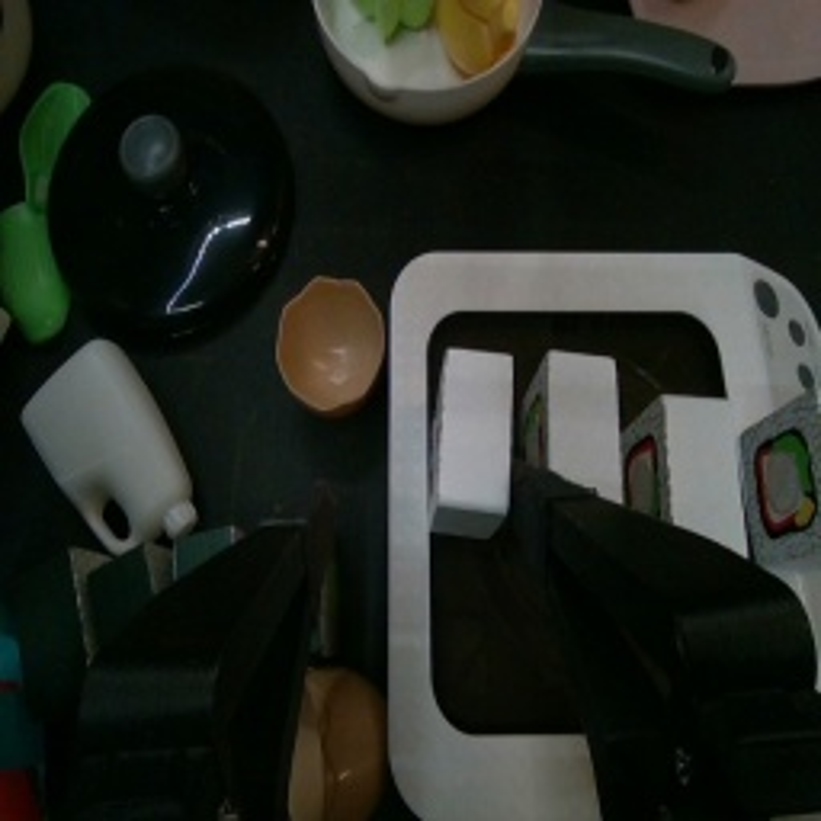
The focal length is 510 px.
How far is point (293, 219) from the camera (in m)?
0.24
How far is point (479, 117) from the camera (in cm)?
25.4
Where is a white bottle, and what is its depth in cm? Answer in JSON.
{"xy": [97, 428], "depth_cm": 19.2}
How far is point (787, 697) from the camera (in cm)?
7.2
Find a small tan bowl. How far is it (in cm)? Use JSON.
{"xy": [331, 335], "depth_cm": 21.5}
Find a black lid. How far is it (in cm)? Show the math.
Position in the image: (171, 194)
Edges: (49, 203), (290, 203)
Size in pixels = 290 - 49 = 241 px
Real size ≈ 10.7 cm
Distance = focal length * real size / size in pixels = 510 * 10.7 / 241 = 22.6 cm
